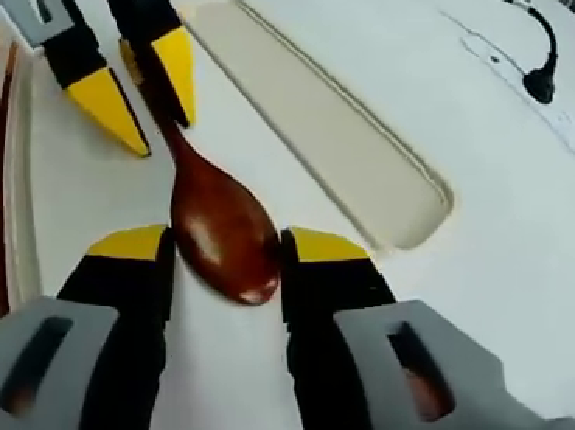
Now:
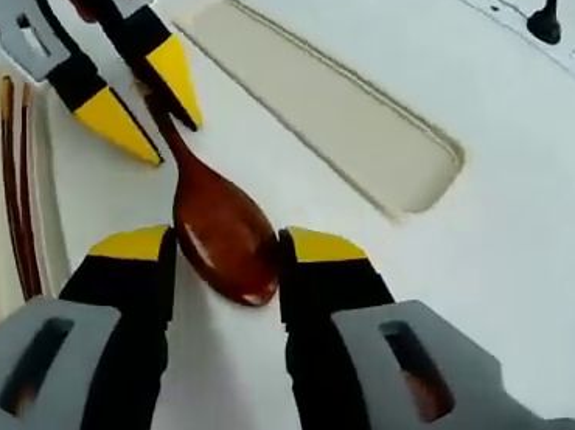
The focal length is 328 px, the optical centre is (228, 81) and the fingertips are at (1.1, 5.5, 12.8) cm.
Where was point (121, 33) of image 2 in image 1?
[130, 12]
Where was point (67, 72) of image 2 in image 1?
[66, 42]
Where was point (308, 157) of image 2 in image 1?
[300, 172]
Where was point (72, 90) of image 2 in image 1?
[68, 64]
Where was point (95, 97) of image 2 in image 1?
[93, 74]
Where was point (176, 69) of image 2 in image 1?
[179, 60]
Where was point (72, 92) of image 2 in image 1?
[67, 65]
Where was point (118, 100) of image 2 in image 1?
[116, 82]
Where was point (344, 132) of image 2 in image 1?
[338, 154]
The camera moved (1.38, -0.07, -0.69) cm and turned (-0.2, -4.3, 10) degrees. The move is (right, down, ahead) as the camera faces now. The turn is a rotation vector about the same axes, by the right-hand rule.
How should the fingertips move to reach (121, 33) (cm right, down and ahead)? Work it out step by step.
Match in image 1: (130, 12)
Lens distortion: small
Without the rotation = (130, 12) rotated by (0.2, 4.3, -10) degrees = (146, 28)
Disparity in x = 146 - 121 = 25 px
Pixels from centre = 146 - 228 = -82 px
Depth = (focal length * move right - pixels from centre * move ahead) / disparity = (328 * 1.38 - (-82) * (-0.69)) / 25 = (452.64 - 56.58) / 25 = 396.06 / 25 = 15.8 cm
Right of the camera ~ -5.4 cm
Down from the camera ~ -2.4 cm
From the fingertips = (right, down, depth) - fingertips = (-5.4, -2.4, 15.8) - (1.1, 5.5, 12.8) = (-6.5, -7.9, 3.0) cm
If I closed now, would that point be between the fingertips? no
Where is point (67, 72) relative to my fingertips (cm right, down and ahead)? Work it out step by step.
Match in image 1: (66, 42)
Lens distortion: noticeable, but triangulation still works here
Without the rotation = (66, 42) rotated by (0.2, 4.3, -10) degrees = (91, 68)
Disparity in x = 91 - 67 = 24 px
Pixels from centre = 91 - 228 = -137 px
Depth = (focal length * move right - pixels from centre * move ahead) / disparity = (328 * 1.38 - (-137) * (-0.69)) / 24 = (452.64 - 94.53) / 24 = 358.11 / 24 = 14.9 cm
Right of the camera ~ -8.0 cm
Down from the camera ~ -0.5 cm
From the fingertips = (right, down, depth) - fingertips = (-8.0, -0.5, 14.9) - (1.1, 5.5, 12.8) = (-9.1, -6.0, 2.1) cm
If I closed now, would that point be between the fingertips? no
